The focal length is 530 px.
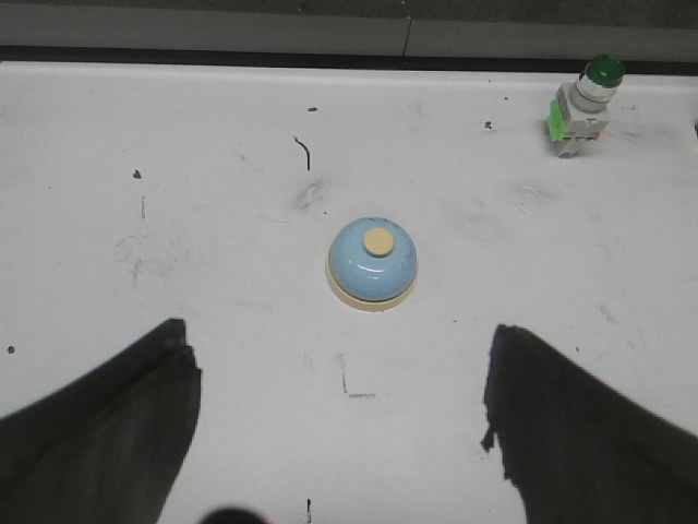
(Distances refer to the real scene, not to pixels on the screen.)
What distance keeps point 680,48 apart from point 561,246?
23.1 cm

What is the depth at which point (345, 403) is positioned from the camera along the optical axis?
0.33 meters

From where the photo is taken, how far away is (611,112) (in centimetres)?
46.0

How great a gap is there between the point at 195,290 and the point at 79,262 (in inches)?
3.19

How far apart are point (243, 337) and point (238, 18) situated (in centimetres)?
24.8

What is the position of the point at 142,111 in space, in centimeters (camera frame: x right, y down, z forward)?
(-16.4, -10.0, 42.6)

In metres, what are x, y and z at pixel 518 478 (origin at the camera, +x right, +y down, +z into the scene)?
(0.032, 0.045, 0.101)

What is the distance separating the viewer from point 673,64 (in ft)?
1.60

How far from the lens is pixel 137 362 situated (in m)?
0.09

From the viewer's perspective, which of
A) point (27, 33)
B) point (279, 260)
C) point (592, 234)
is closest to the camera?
point (279, 260)

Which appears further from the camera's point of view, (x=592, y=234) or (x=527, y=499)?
(x=592, y=234)

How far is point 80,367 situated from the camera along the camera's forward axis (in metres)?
0.33

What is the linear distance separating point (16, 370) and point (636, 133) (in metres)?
0.49

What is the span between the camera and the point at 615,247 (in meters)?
0.40

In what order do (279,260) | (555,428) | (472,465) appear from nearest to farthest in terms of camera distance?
(555,428), (472,465), (279,260)

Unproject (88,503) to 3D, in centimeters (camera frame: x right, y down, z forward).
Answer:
(-3.6, 3.6, 7.4)

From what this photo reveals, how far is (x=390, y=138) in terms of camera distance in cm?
43.3

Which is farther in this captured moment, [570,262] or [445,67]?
[445,67]

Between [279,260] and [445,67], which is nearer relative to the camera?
[279,260]

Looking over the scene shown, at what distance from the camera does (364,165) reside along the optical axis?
1.373 feet

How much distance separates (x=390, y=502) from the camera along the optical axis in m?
0.31

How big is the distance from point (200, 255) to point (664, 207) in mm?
352

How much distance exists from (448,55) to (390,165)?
12.7 cm
